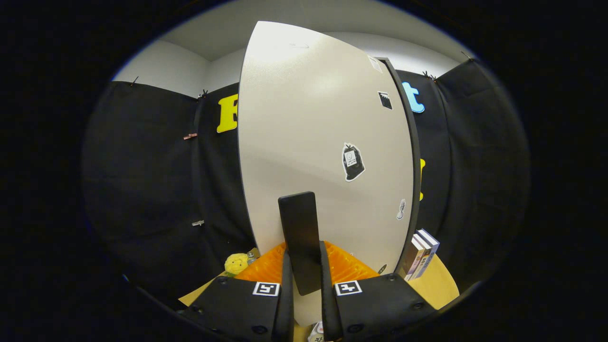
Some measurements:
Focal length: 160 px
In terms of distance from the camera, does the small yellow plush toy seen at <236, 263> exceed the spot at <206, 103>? No
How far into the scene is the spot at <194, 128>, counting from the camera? 81.8 cm
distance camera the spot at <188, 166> 76.7 cm
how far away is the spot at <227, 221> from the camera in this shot 85.1 cm
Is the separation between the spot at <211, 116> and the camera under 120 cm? Yes
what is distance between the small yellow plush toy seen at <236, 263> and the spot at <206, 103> 116.4 cm
